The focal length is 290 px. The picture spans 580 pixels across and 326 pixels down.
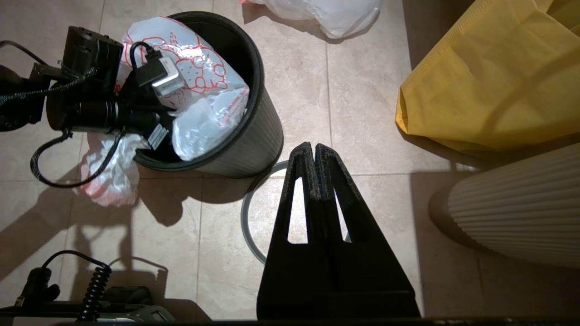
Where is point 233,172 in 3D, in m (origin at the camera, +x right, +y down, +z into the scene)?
(-0.113, 0.015, 0.560)

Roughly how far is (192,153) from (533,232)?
1.592 ft

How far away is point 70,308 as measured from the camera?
397mm

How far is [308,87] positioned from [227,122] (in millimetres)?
371

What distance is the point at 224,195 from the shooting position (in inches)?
26.42

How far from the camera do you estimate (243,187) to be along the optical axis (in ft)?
2.211

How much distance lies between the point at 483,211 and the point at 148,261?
26.53 inches

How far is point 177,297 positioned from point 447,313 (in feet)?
1.908

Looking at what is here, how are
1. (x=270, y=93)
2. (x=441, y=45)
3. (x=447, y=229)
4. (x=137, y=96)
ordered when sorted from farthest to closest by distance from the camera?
(x=270, y=93) → (x=447, y=229) → (x=441, y=45) → (x=137, y=96)

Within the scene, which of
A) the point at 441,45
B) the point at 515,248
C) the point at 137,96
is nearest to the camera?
the point at 137,96

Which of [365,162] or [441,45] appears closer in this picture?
[441,45]

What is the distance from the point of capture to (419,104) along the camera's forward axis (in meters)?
0.611

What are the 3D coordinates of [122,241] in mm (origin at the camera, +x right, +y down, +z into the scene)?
(-386, 174, 652)

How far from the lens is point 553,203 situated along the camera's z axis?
0.351m

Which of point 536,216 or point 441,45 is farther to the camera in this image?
point 441,45

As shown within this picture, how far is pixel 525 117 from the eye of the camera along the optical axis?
1.469 ft

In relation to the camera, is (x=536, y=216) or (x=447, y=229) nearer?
(x=536, y=216)

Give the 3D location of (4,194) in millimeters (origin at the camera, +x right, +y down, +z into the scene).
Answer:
(-687, 71, 684)

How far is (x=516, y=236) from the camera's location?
42.8 centimetres

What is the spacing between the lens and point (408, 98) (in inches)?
25.80

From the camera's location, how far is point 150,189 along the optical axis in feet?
2.223

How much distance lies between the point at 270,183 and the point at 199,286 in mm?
273

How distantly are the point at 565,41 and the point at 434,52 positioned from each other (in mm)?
218
